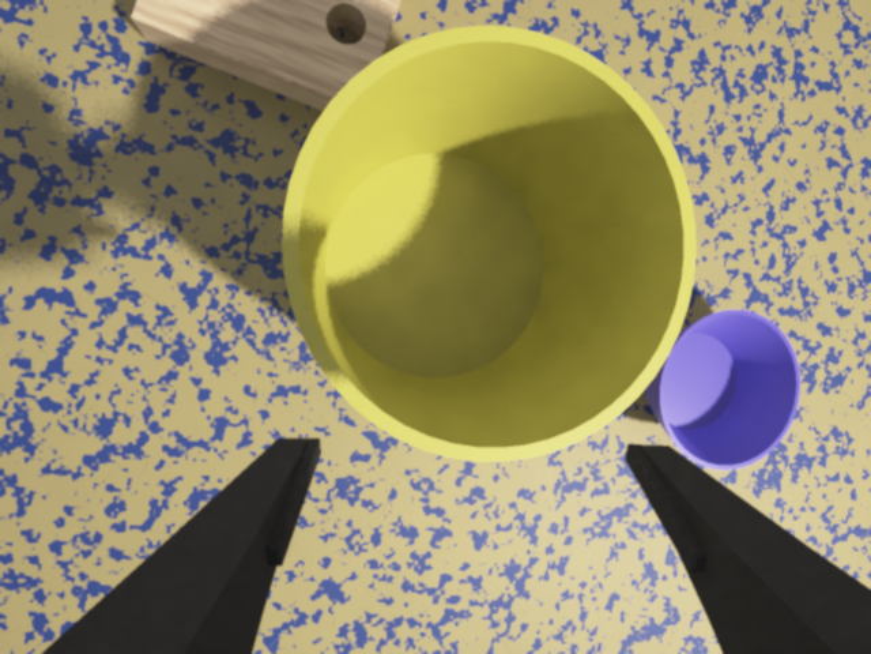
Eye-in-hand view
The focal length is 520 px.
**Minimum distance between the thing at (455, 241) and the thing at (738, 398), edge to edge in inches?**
Roughly 1.7 inches.

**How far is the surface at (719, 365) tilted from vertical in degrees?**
Roughly 90°.

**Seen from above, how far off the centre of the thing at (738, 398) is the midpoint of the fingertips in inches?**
Roughly 5.4 inches.

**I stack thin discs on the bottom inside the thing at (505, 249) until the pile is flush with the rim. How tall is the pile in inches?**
Roughly 3.4 inches.

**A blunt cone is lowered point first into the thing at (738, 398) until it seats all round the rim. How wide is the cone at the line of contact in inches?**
Roughly 2.6 inches.

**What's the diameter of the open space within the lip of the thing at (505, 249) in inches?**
Roughly 4.2 inches.

